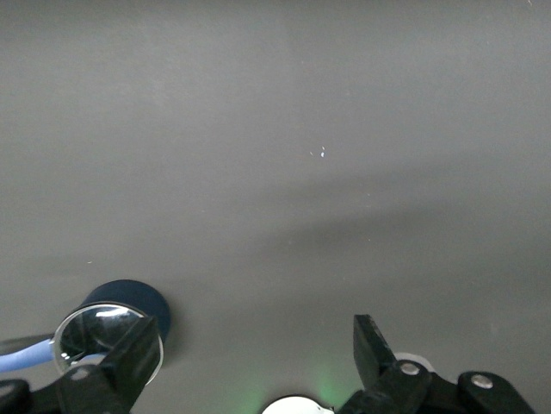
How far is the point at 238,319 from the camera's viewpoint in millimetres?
641

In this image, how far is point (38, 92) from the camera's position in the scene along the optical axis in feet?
1.635

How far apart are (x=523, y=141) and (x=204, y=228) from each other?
0.585 m

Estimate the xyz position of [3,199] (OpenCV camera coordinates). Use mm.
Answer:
(-447, -18, 538)

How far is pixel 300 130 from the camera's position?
21.66 inches

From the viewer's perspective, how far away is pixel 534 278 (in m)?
0.675

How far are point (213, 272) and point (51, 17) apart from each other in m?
0.460

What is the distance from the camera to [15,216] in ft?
1.796

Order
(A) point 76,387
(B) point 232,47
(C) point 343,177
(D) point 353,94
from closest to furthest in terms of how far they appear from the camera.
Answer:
(A) point 76,387 < (B) point 232,47 < (D) point 353,94 < (C) point 343,177

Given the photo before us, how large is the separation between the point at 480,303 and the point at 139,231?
26.84 inches

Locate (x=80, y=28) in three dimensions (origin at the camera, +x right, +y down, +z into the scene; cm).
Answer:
(-28.7, -26.4, 47.9)

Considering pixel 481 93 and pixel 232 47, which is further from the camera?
pixel 481 93

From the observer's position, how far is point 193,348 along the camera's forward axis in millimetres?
651

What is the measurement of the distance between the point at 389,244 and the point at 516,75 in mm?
354

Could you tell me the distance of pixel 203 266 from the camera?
0.603 meters

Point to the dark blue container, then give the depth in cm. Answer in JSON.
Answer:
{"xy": [113, 329], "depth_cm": 55.1}

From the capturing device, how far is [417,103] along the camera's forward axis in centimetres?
55.3

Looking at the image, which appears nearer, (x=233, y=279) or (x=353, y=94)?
(x=353, y=94)
